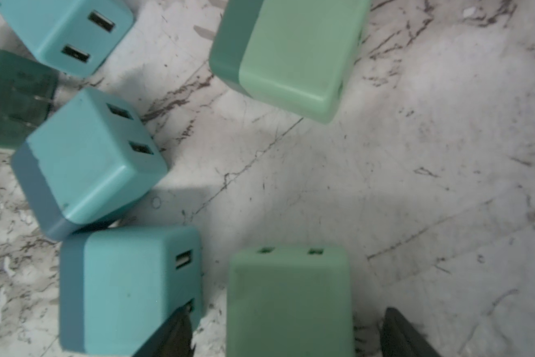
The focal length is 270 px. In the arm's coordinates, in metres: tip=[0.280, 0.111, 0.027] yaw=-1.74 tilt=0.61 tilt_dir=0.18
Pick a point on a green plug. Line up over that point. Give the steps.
Green plug: at (290, 273)
Where the gripper would land: (285, 324)
Error right in the image ≈ 0.005 m
Error up in the image ≈ 0.019 m
Image right, in the arm's axes = (cos(yaw), sin(yaw)) = (cos(-1.74), sin(-1.74)) = (-0.168, -0.986)
Image up, in the arm's axes = (-sin(yaw), cos(yaw)) = (0.986, -0.168)
Move = error right × image right + error up × image up = 0.005 × (-0.168, -0.986) + 0.019 × (0.986, -0.168) = (0.018, -0.008) m
Target = tip + move = (0.280, 0.111) + (0.018, -0.008) = (0.298, 0.103) m
Length of the move = √(0.018² + (-0.008)²) = 0.01970 m
Already lined up (within 0.02 m)? 0.01970 < 0.02, so yes
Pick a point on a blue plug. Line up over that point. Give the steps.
Blue plug: at (126, 290)
Where the gripper would land: (285, 324)
Error right in the image ≈ -0.054 m
Error up in the image ≈ 0.011 m
Image right, in the arm's axes = (cos(yaw), sin(yaw)) = (cos(-1.74), sin(-1.74)) = (-0.168, -0.986)
Image up, in the arm's axes = (-sin(yaw), cos(yaw)) = (0.986, -0.168)
Move = error right × image right + error up × image up = -0.054 × (-0.168, -0.986) + 0.011 × (0.986, -0.168) = (0.020, 0.051) m
Target = tip + move = (0.280, 0.111) + (0.020, 0.051) = (0.300, 0.162) m
Length of the move = √(0.020² + 0.051²) = 0.055 m
Already lined up (within 0.02 m)? 0.055 ≥ 0.02, so no
